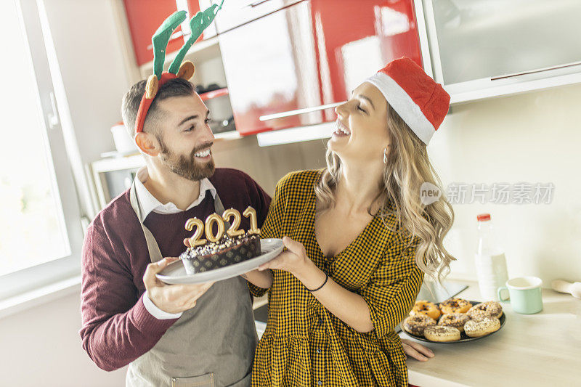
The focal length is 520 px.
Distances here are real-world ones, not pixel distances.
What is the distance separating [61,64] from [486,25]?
1913 mm

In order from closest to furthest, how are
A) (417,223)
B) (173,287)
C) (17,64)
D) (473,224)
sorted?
1. (173,287)
2. (417,223)
3. (473,224)
4. (17,64)

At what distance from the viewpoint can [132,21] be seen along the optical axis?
8.10 ft

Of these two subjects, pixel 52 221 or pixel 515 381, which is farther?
pixel 52 221

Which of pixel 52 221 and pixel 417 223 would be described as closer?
pixel 417 223

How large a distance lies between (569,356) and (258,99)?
1.23 metres

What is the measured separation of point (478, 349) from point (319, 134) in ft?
2.55

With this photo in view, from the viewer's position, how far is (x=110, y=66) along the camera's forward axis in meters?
2.54

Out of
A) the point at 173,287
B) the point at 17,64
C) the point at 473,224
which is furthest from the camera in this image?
the point at 17,64

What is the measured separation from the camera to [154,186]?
1.33 meters

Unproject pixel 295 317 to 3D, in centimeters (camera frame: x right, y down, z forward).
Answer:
(1, 30, 126)

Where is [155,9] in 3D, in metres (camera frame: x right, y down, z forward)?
(-0.59, -0.80, 2.27)

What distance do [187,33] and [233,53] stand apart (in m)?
0.30

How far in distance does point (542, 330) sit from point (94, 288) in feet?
3.82

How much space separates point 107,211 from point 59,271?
1.32m

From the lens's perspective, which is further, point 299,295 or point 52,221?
point 52,221

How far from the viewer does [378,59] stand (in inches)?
57.7

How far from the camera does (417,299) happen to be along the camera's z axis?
1.81m

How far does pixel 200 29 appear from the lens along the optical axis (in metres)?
1.36

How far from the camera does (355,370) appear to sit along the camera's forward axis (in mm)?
1237

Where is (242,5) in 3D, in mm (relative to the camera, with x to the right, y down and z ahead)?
(-162, -640, 1770)

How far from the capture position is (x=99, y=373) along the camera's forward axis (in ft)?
7.66

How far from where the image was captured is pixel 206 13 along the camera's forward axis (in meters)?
1.36
